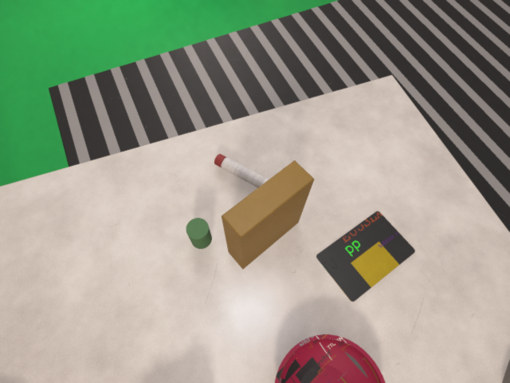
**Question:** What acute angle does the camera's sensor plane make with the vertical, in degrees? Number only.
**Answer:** 63

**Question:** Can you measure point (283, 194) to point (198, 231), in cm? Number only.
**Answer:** 9.7

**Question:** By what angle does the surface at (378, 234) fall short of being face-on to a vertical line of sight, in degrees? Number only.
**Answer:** 0

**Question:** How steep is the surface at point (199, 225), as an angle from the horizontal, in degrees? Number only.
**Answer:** 0

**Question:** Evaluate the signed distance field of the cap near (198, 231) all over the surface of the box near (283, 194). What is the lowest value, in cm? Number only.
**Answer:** 2.0

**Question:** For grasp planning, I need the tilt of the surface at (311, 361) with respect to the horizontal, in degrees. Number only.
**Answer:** 29

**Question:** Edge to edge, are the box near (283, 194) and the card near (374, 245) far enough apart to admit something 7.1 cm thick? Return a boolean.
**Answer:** False

